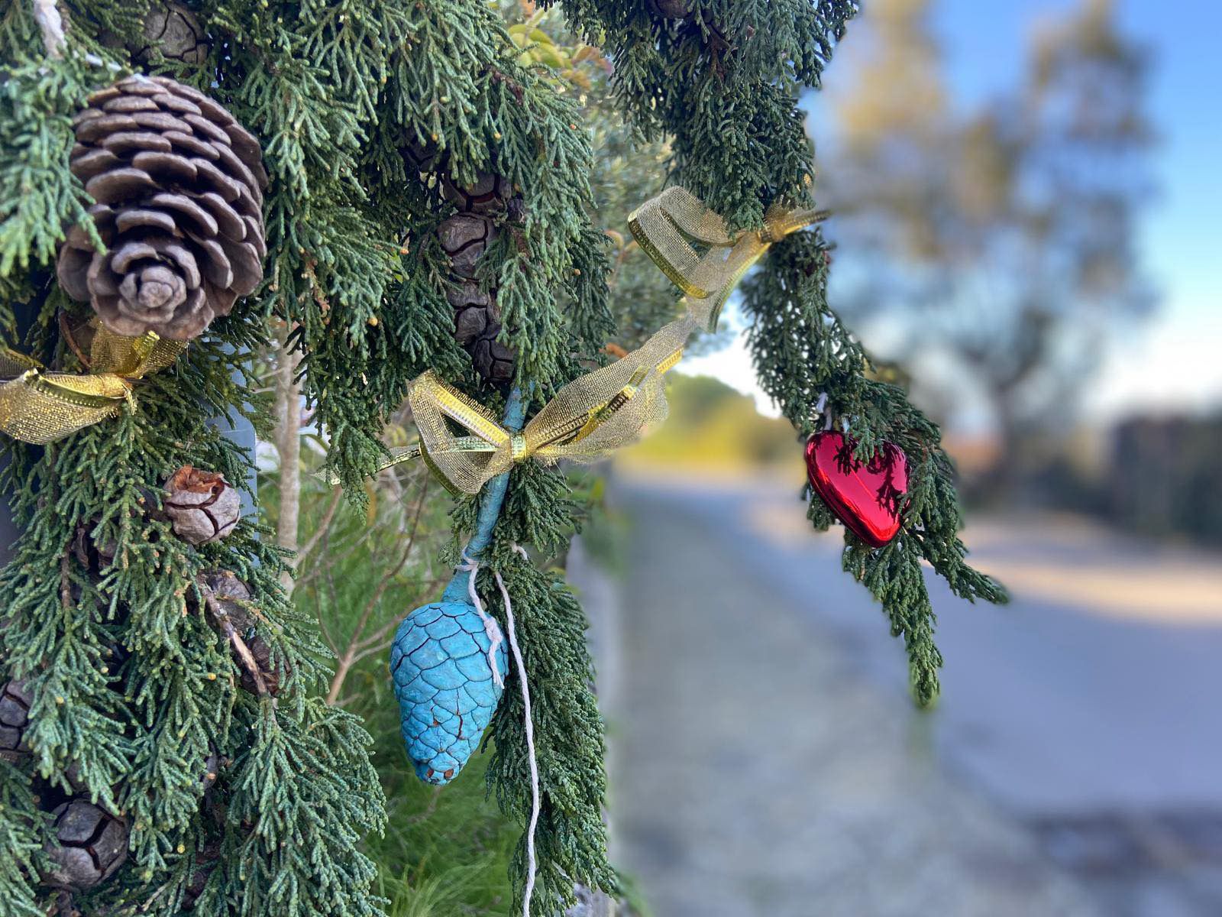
**How much farther than the small pine cone at (165, 208) is the blue painted pine cone at (444, 685) from the camera? Round it. Don't use digits.**
Seven centimetres.

**Which is nearest the camera out of the spot at pixel (212, 197) and the shiny red ornament at (859, 486)?**
The spot at pixel (212, 197).

**From where this photo was taken, how far away is the spot at pixel (787, 222)? Round it. Don't use digits.**
Forty-five centimetres.

